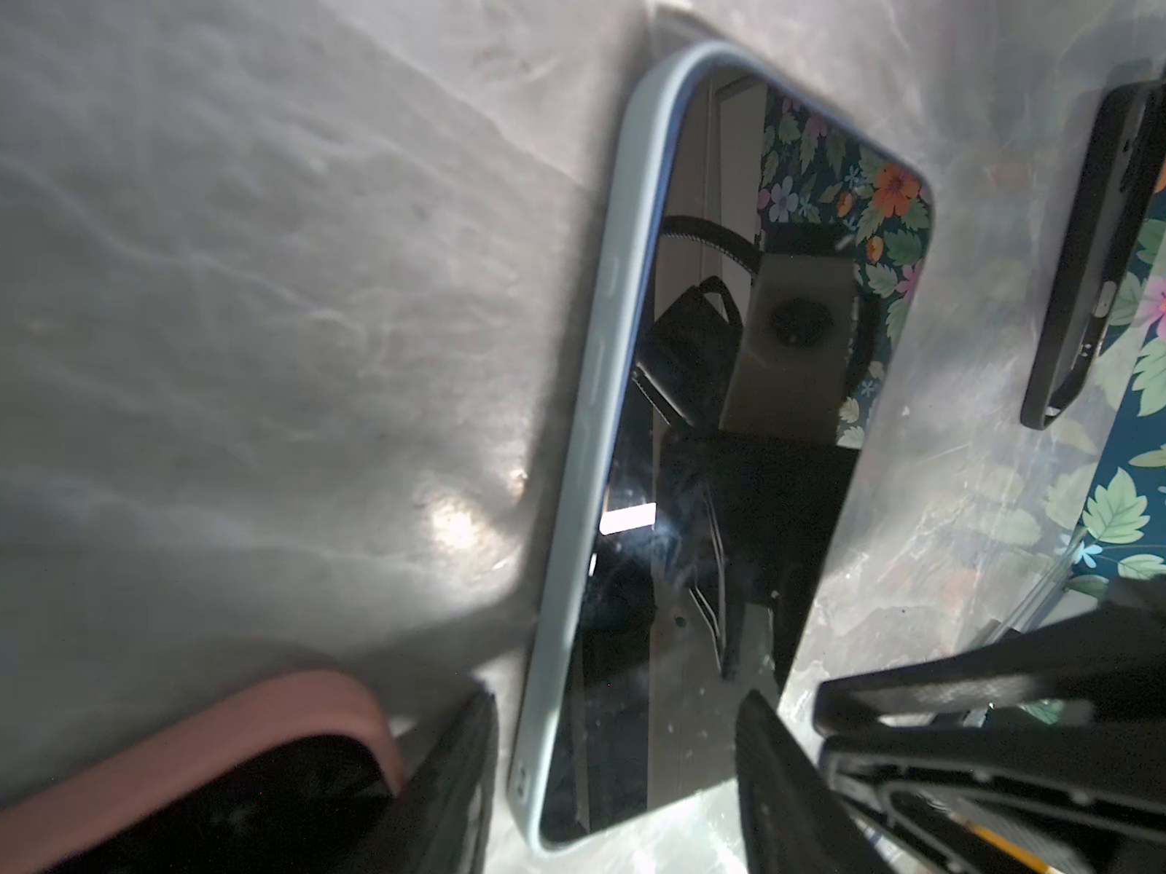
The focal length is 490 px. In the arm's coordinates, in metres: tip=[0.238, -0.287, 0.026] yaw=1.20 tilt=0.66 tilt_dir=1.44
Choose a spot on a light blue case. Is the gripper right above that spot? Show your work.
Light blue case: pixel (592, 379)
Spot straight below the gripper: (594, 700)
Error right in the image ~ 0.003 m
Error up in the image ~ 0.061 m
Image right, in the arm's axes = (cos(yaw), sin(yaw)) = (cos(1.20), sin(1.20)) = (0.362, 0.932)
Image up, in the arm's axes = (-sin(yaw), cos(yaw)) = (-0.932, 0.362)
Move = error right * image right + error up * image up = 0.003 * (0.362, 0.932) + 0.061 * (-0.932, 0.362) = (-0.056, 0.025) m
Goal = tip + move = (0.238, -0.287) + (-0.056, 0.025) = (0.182, -0.262) m
Length of the move = sqrt((-0.056)**2 + 0.025**2) = 0.061 m
Lined up (within 0.02 m)? 0.061 >= 0.02, so no
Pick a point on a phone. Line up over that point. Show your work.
Phone: pixel (705, 492)
Spot straight below the gripper: (594, 700)
Error right in the image ~ 0.025 m
Error up in the image ~ 0.038 m
Image right, in the arm's axes = (cos(yaw), sin(yaw)) = (cos(1.20), sin(1.20)) = (0.362, 0.932)
Image up, in the arm's axes = (-sin(yaw), cos(yaw)) = (-0.932, 0.362)
Move = error right * image right + error up * image up = 0.025 * (0.362, 0.932) + 0.038 * (-0.932, 0.362) = (-0.026, 0.037) m
Goal = tip + move = (0.238, -0.287) + (-0.026, 0.037) = (0.212, -0.250) m
Length of the move = sqrt((-0.026)**2 + 0.037**2) = 0.045 m
Already lined up (within 0.02 m)? 0.045 >= 0.02, so no
